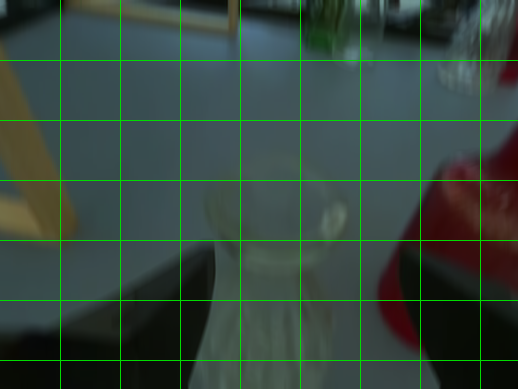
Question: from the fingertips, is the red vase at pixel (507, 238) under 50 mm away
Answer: Nope.

